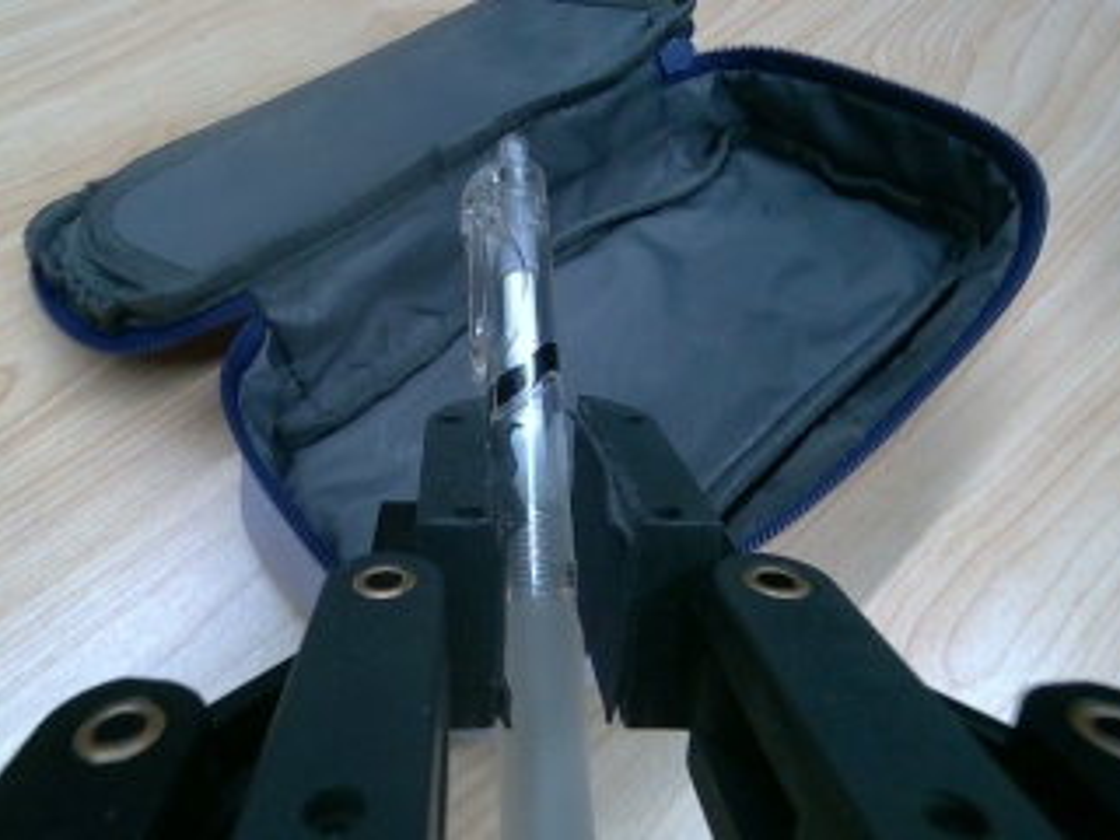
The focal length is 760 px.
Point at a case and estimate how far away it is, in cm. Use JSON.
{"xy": [799, 211], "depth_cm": 24.5}
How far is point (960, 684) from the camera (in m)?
0.177
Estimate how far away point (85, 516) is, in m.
0.191
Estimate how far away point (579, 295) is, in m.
0.223
